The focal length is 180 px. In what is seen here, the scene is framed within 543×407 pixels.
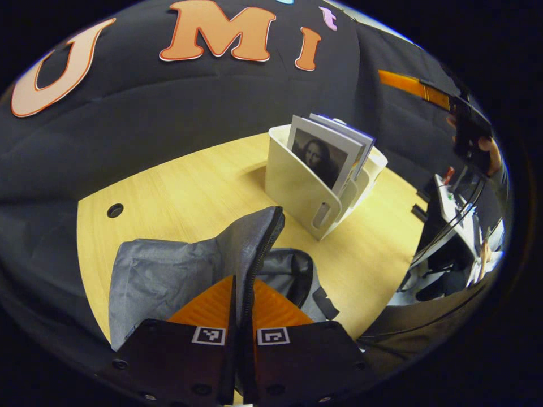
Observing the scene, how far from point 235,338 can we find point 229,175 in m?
0.524

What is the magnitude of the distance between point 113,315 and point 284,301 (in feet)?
1.040

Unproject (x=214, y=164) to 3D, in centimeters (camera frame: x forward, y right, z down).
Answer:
(57.3, -18.7, -15.0)

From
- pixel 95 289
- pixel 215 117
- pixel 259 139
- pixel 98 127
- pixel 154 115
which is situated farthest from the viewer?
pixel 259 139

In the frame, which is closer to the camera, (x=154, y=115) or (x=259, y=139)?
(x=154, y=115)

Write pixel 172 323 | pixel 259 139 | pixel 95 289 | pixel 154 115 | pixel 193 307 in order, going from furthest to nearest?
pixel 259 139 > pixel 154 115 > pixel 95 289 > pixel 193 307 > pixel 172 323

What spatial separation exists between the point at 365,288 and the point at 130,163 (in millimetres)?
779

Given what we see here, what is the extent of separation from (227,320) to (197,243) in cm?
28.7

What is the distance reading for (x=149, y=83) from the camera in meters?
0.294

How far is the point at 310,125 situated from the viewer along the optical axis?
333 mm

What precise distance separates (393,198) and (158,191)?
2.702 ft

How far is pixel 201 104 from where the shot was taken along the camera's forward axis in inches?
18.54

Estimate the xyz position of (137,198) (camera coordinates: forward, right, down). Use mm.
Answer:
(419, -384, -21)

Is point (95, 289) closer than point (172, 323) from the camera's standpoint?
No

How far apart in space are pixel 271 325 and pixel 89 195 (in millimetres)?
701

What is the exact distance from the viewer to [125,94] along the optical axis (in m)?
0.271

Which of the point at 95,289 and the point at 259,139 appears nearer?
the point at 95,289

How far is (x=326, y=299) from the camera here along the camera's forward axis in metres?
0.276

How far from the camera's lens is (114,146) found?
36.0 centimetres

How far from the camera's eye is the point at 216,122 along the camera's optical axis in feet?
1.877

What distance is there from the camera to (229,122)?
60.9cm

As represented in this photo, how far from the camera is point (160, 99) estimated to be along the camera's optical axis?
364 millimetres

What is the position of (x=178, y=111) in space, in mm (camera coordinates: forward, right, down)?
(435, -268, -330)
